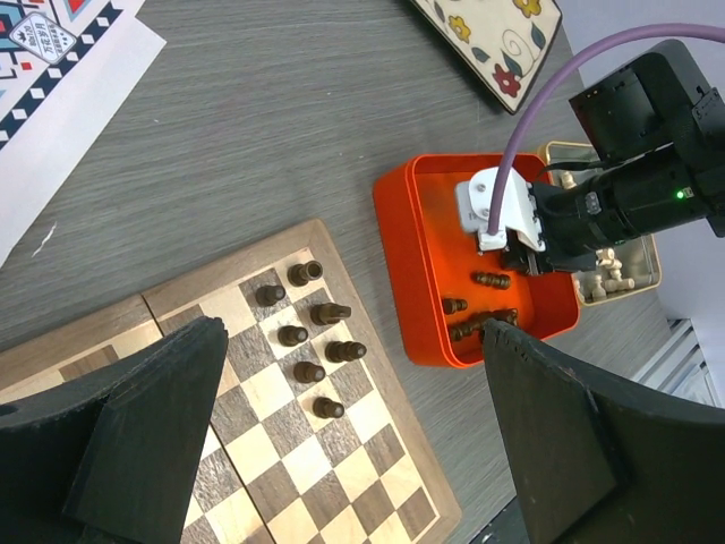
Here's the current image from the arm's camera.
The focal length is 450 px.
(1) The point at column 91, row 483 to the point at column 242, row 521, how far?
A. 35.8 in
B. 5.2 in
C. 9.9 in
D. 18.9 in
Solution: C
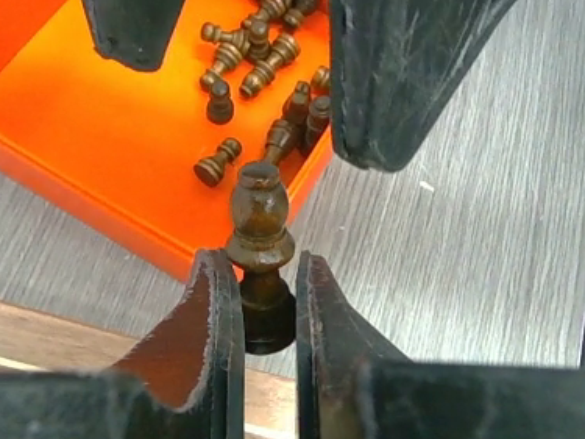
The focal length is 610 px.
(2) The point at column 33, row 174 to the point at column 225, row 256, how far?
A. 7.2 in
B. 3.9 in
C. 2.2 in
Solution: A
